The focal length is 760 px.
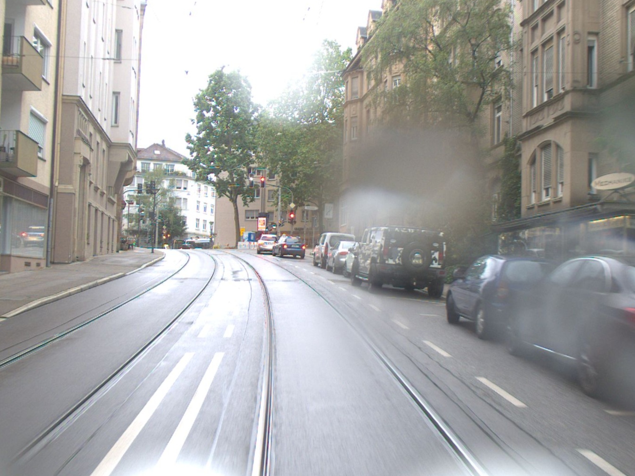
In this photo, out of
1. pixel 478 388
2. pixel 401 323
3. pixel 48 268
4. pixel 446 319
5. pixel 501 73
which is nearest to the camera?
pixel 478 388

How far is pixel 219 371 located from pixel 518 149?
25867 mm

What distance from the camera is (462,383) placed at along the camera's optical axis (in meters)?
8.19

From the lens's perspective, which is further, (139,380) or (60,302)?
(60,302)

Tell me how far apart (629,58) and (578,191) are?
417 cm

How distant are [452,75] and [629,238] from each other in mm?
13316

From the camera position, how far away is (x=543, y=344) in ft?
31.9

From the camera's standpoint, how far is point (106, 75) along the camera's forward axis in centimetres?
3890

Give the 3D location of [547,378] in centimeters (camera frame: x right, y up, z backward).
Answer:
(262, -153, -864)

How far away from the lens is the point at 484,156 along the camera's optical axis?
117ft

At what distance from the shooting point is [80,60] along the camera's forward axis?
31.3 metres

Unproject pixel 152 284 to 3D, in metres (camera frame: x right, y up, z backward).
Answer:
(-4.73, -1.28, -21.85)

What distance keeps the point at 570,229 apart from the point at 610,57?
5.38 metres

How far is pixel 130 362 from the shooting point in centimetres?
908

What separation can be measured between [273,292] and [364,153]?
149 ft

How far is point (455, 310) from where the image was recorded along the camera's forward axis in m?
14.8

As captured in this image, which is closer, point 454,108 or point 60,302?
point 60,302

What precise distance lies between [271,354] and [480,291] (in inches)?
174

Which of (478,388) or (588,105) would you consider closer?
(478,388)

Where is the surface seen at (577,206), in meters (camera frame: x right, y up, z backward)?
(7.35, 0.85, -21.44)

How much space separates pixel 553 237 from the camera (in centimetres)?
2441

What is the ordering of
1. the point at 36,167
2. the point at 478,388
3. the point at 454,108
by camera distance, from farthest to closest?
the point at 454,108
the point at 36,167
the point at 478,388

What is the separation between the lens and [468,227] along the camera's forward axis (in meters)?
31.5
